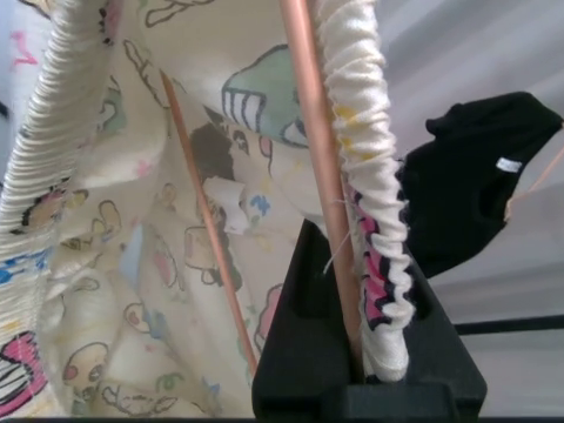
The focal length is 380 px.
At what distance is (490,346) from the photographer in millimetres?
1106

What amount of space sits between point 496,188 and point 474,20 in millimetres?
847

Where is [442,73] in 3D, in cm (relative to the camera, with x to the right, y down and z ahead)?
(53.2, -45.8, 121.2)

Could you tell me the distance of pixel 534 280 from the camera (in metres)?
0.987

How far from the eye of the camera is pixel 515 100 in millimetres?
662

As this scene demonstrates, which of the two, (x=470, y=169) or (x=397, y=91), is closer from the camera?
(x=470, y=169)

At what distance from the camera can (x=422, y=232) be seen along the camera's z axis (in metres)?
0.562

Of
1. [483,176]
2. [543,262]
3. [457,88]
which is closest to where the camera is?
[483,176]

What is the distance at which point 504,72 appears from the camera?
1.042m

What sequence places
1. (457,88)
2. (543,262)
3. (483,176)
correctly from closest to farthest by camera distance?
1. (483,176)
2. (543,262)
3. (457,88)

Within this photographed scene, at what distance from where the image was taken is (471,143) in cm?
65.5

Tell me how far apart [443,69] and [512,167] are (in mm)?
803

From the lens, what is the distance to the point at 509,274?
40.84 inches

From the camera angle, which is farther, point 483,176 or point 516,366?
point 516,366

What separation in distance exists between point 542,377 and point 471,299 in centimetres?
27.5

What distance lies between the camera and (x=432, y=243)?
0.528m

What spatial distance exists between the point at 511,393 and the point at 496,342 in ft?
0.503

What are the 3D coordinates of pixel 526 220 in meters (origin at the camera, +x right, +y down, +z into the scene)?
(0.675, 0.024, 0.986)

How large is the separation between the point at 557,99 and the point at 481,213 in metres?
0.682

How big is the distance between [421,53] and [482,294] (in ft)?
2.705

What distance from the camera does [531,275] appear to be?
0.989 meters

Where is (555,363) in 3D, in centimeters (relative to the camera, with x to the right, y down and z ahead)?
(74.6, 41.6, 96.4)

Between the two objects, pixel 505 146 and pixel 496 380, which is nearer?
pixel 505 146
